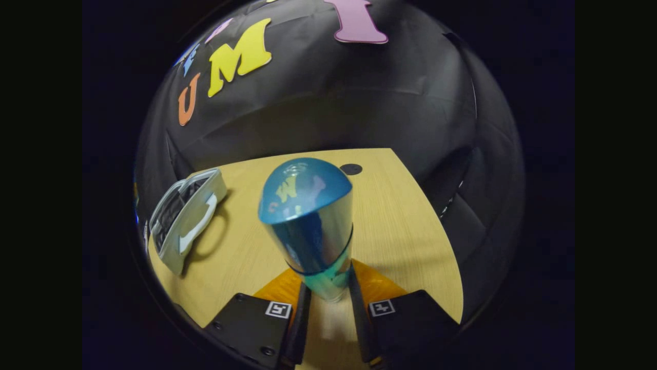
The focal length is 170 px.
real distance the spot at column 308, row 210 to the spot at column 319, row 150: 24.8 in
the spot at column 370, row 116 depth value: 20.8 in
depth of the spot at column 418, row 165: 24.9 in
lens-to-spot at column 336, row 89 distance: 18.6 in
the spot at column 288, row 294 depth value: 3.6 in
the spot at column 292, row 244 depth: 2.6 in
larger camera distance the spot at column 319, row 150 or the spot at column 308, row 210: the spot at column 319, row 150
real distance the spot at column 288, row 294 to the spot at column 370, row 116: 24.7 in
